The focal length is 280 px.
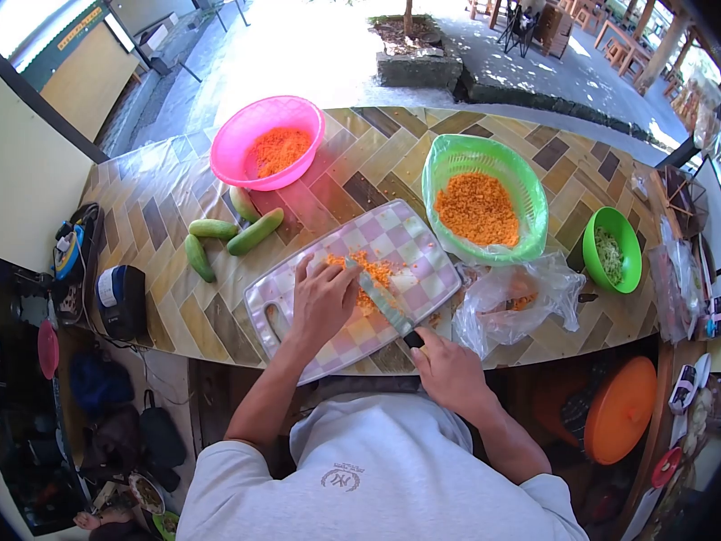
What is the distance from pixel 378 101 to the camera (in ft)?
6.242

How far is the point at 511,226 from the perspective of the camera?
1.480 ft

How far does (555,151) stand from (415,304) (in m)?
0.586

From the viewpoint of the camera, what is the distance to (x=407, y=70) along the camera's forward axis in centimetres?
171.3

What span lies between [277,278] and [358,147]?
12.96 inches

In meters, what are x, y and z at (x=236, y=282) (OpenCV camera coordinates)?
(-0.241, 0.025, 0.503)

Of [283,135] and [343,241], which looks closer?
[343,241]

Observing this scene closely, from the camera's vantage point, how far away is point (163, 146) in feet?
2.036

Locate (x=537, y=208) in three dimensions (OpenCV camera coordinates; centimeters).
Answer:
(31.1, -10.5, 40.3)

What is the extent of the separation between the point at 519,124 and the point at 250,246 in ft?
2.396

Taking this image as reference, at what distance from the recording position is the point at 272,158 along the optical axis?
56.2 cm

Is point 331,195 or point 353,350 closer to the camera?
point 353,350

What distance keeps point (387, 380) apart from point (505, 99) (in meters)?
2.601

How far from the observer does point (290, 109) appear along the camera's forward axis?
54.0 centimetres

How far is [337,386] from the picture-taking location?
51.9 cm

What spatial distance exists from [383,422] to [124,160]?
3.448 ft

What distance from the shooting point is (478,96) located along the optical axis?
6.529 ft

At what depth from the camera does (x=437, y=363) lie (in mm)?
332

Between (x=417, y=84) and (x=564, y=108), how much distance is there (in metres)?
1.701

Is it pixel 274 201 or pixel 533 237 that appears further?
pixel 274 201

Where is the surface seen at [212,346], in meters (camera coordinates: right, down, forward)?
(-0.289, 0.151, 0.474)

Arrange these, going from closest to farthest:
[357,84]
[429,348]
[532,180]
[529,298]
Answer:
1. [429,348]
2. [532,180]
3. [529,298]
4. [357,84]

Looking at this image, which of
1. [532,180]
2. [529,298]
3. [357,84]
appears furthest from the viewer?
[357,84]
